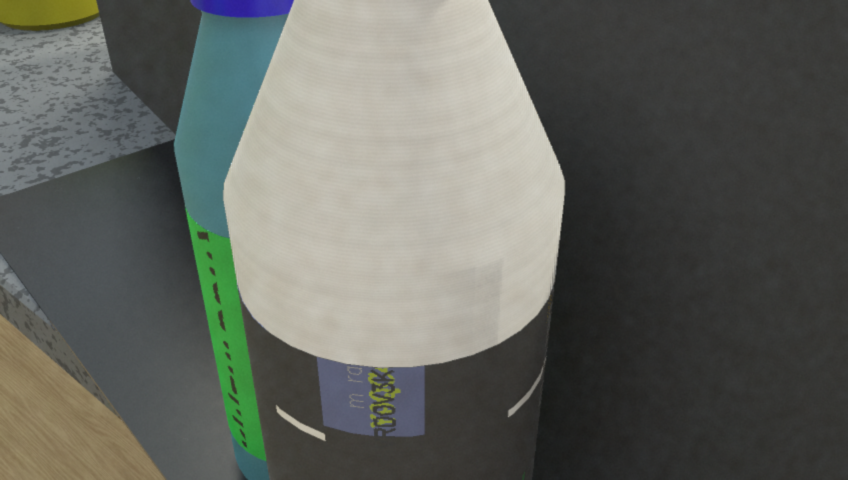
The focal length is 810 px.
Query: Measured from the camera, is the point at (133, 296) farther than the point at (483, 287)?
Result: Yes
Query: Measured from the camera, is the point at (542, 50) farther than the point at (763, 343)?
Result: Yes
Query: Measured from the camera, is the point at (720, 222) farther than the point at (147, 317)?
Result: No
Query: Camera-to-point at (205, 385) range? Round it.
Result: 11 in
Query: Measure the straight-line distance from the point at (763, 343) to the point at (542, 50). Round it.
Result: 3 in
